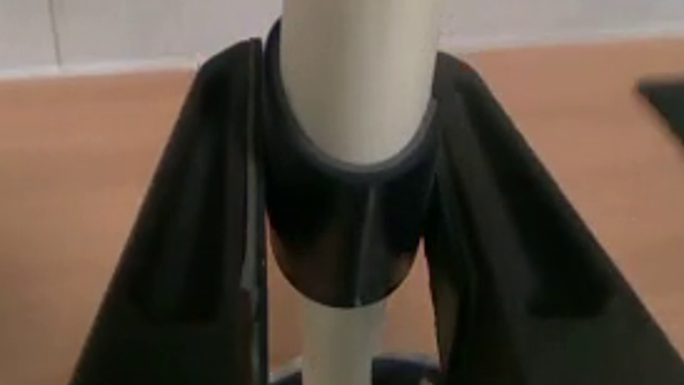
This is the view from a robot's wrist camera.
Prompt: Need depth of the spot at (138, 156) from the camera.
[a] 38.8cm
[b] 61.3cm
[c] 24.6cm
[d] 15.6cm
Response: [b] 61.3cm

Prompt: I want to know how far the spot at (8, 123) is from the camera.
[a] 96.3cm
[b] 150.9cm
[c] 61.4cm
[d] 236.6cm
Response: [c] 61.4cm

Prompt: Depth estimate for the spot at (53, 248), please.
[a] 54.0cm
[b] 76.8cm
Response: [a] 54.0cm

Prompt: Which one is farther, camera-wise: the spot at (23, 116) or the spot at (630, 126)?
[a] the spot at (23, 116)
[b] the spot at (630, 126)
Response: [b] the spot at (630, 126)

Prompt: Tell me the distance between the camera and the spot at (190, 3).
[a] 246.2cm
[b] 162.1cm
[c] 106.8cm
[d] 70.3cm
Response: [d] 70.3cm

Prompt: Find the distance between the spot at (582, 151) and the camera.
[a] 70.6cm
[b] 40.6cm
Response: [a] 70.6cm

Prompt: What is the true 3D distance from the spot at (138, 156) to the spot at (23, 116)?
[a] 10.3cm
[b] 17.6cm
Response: [a] 10.3cm

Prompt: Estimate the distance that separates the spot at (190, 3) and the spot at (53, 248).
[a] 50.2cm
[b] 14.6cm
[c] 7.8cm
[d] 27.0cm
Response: [d] 27.0cm

